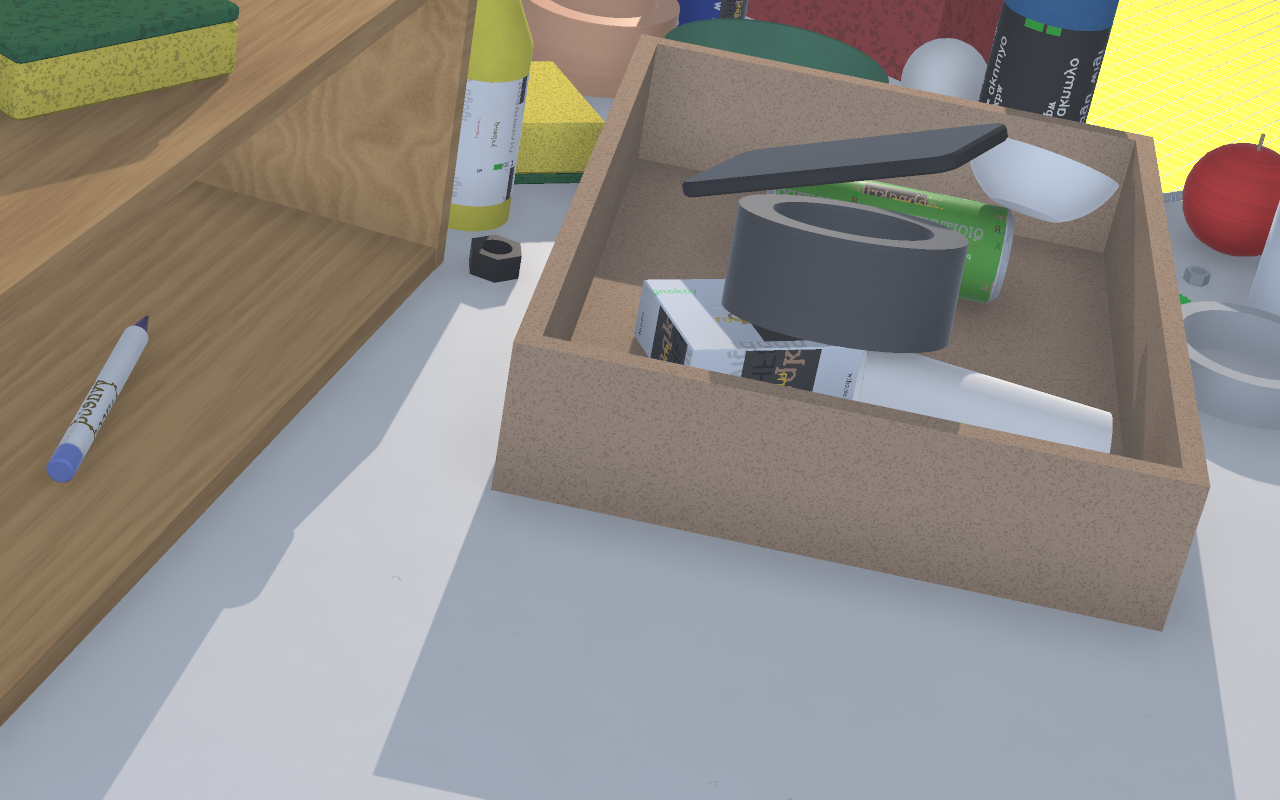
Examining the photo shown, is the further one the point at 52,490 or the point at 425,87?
the point at 425,87

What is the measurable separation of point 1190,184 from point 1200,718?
49.5 cm

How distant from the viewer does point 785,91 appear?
4.298 ft

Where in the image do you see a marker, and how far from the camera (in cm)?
[98,403], 96.9 cm

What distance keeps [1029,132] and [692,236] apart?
0.21m

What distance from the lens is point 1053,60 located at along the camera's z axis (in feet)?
4.44

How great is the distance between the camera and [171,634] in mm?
877

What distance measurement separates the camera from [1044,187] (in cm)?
118.1

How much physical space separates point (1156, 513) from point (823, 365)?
200mm

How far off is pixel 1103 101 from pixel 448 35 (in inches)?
98.95

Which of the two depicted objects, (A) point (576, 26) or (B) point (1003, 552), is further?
(A) point (576, 26)

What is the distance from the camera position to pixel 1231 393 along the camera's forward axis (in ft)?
3.83

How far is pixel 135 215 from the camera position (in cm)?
80.4

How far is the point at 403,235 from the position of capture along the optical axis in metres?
1.18

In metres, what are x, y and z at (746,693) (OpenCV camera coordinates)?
(0.042, 0.117, 0.903)

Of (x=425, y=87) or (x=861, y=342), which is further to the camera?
(x=425, y=87)

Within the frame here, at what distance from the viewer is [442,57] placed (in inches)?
44.30

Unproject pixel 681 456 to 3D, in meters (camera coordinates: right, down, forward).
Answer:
(0.018, 0.024, 0.983)
